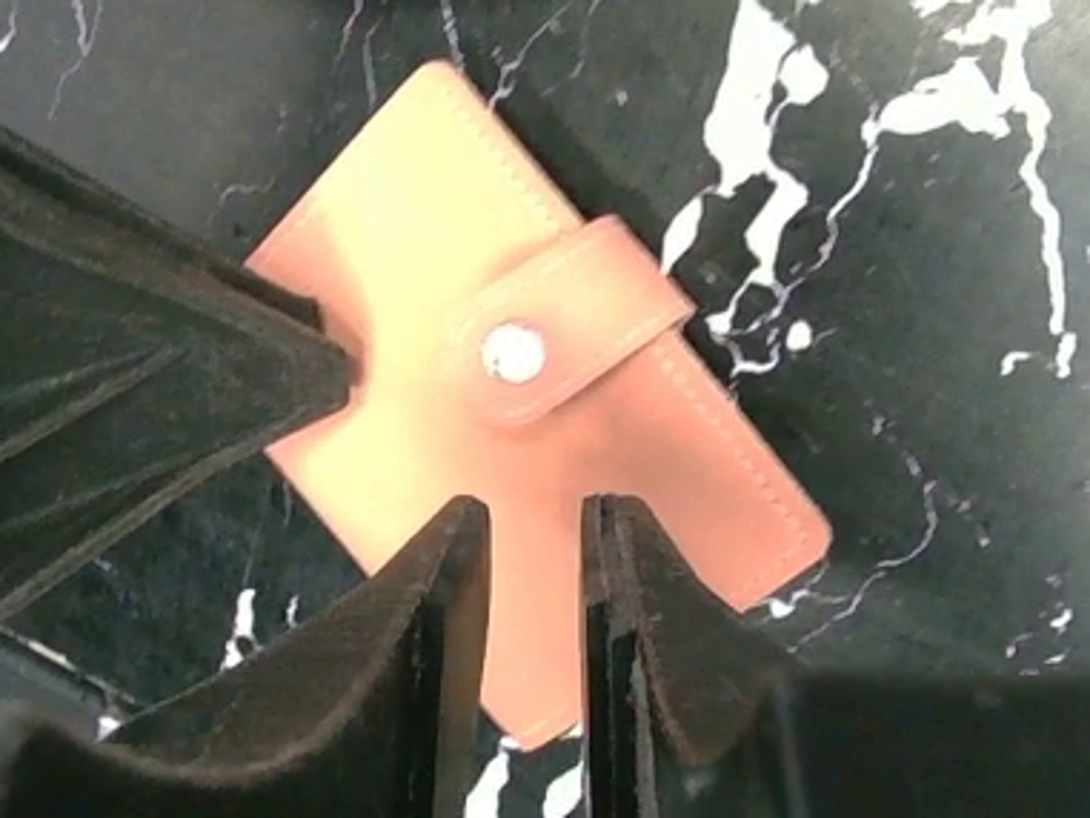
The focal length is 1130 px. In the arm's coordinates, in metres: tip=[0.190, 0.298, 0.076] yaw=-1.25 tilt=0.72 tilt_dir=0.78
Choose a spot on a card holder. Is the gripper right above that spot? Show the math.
Card holder: pixel (530, 378)
Going straight down, the gripper lands at: (631, 431)
Error right in the picture ~ -0.016 m
Error up in the picture ~ 0.009 m
Picture right, in the arm's axes = (cos(yaw), sin(yaw)) = (cos(-1.25), sin(-1.25)) = (0.315, -0.949)
Picture up, in the arm's axes = (-sin(yaw), cos(yaw)) = (0.949, 0.315)
Move = error right * picture right + error up * picture up = -0.016 * (0.315, -0.949) + 0.009 * (0.949, 0.315) = (0.004, 0.018) m
Target = tip + move = (0.190, 0.298) + (0.004, 0.018) = (0.194, 0.316) m
Distance to move = sqrt(0.004**2 + 0.018**2) = 0.018 m
Lined up (within 0.02 m)? 0.018 < 0.02, so yes
